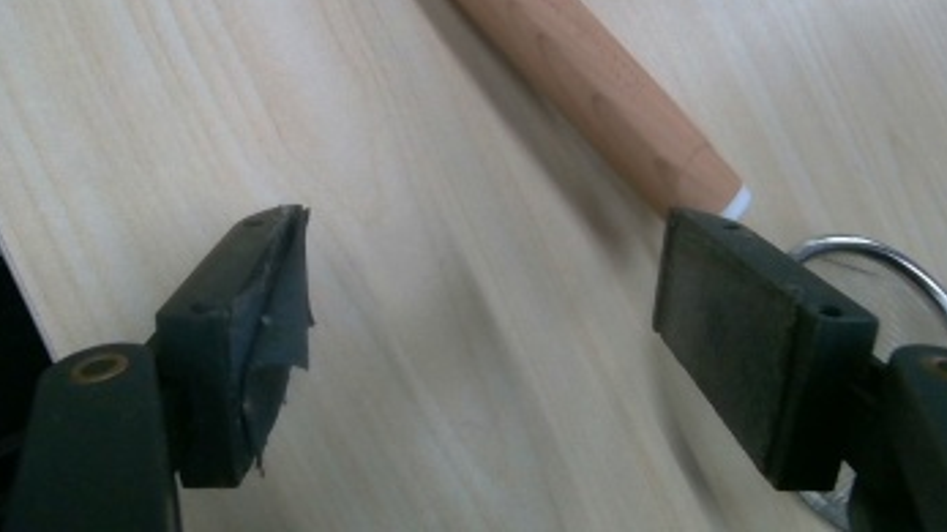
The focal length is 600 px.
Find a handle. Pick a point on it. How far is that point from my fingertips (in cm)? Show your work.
Where the fingertips would meet: pixel (474, 238), depth ≈ 11.2 cm
Handle: pixel (536, 20), depth ≈ 14.1 cm
Forward = object depth - fingertip depth = 14.1 - 11.2 = 2.9 cm
Right of the fingertips ≈ 1.7 cm
Down from the fingertips ≈ -5.0 cm
Straight-line distance = √(forward² + right² + down²) = √(2.9² + 1.7² + (-5.0)²) = 6.0 cm
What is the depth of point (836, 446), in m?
0.071
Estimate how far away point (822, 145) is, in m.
0.197
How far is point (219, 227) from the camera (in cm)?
12.0
